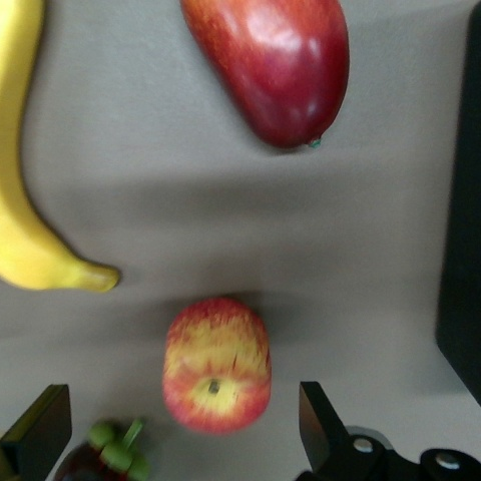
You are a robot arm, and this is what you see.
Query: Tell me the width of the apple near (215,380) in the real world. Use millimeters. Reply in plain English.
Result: My estimate is 59 mm.
